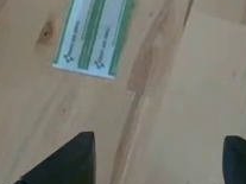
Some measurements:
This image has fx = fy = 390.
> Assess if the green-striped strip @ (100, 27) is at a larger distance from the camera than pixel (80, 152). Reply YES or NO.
YES
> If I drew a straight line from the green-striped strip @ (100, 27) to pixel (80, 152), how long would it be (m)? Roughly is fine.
0.16 metres
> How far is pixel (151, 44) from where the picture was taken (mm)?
The depth is 242 millimetres.
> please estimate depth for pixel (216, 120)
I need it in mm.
It's roughly 226 millimetres from the lens.
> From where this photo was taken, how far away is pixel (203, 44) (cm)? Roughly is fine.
The camera is 24 centimetres from pixel (203, 44).
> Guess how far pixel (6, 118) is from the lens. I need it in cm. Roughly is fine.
I'd say 23 centimetres.
